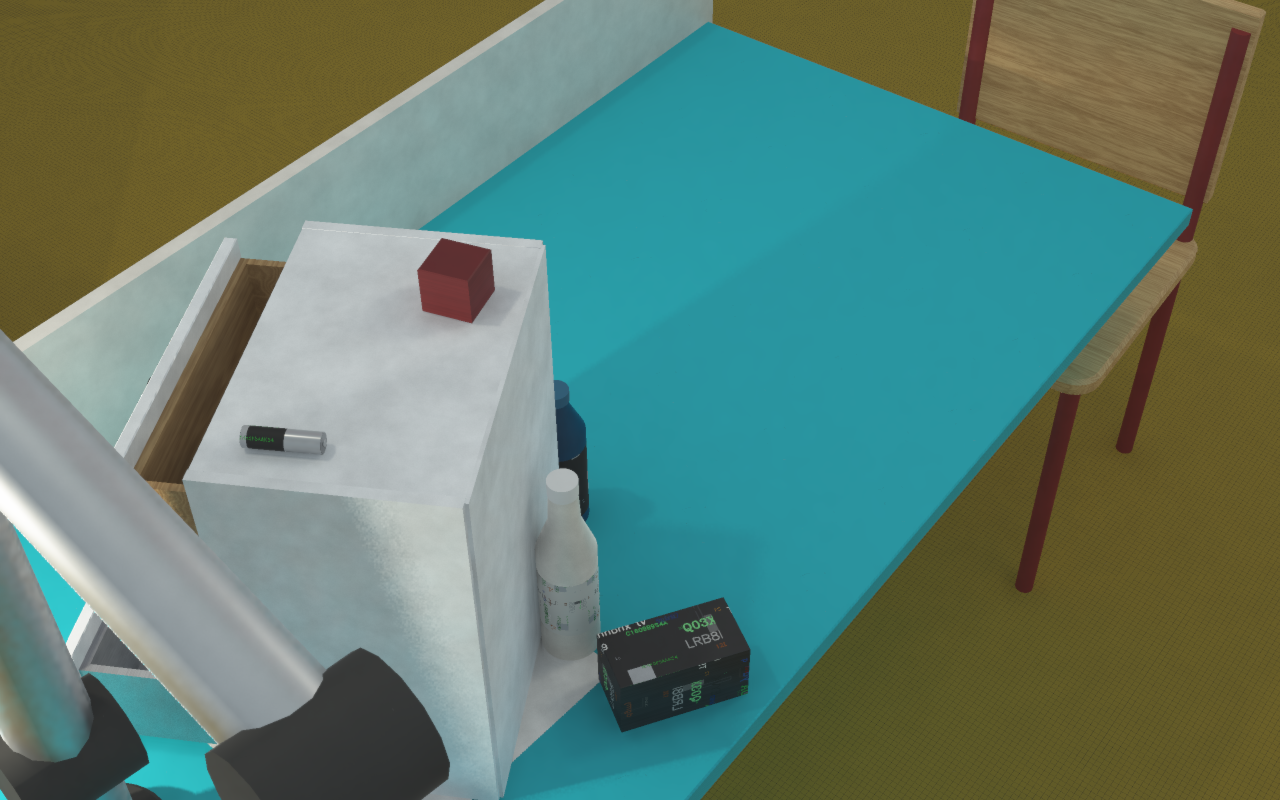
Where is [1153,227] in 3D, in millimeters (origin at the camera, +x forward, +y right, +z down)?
(2134, 672, -226)

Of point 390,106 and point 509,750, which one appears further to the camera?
point 390,106

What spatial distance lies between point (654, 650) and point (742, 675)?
0.307 feet

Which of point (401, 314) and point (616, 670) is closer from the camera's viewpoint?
point (401, 314)

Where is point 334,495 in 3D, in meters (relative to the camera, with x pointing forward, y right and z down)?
(1.247, -0.234, 0.073)

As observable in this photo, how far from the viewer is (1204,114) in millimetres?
2351

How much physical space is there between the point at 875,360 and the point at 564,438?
1.531 feet

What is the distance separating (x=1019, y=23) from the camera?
8.039 feet

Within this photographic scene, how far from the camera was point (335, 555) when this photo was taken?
4.255ft

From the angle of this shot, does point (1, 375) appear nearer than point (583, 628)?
Yes

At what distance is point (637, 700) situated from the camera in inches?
60.73

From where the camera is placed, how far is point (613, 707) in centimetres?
157.6

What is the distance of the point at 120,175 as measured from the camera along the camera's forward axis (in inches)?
134.16

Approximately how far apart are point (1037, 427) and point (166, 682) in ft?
7.07

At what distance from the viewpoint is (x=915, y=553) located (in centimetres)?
264.2

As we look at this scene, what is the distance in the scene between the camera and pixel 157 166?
343.0 centimetres

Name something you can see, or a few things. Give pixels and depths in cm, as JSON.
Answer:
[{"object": "bottle", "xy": [567, 573], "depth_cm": 154.0}, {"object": "cube", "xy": [456, 280], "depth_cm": 136.1}]

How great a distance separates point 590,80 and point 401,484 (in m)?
1.19
